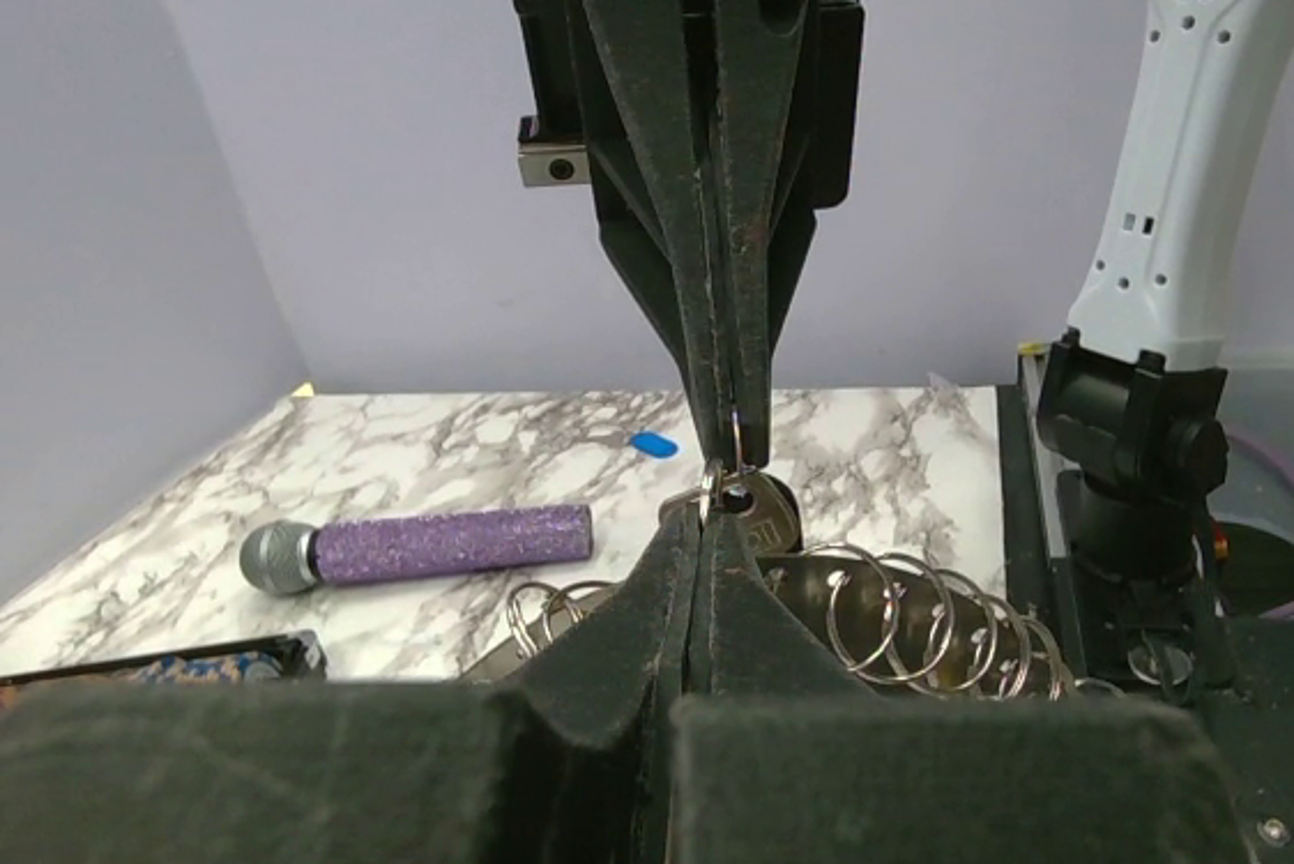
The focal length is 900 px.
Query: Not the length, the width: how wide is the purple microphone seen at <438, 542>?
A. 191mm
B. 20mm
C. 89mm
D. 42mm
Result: D
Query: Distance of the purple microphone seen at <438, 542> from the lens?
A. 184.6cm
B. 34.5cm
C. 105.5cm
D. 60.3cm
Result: D
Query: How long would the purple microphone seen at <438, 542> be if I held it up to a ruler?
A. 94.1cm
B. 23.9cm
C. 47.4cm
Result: B
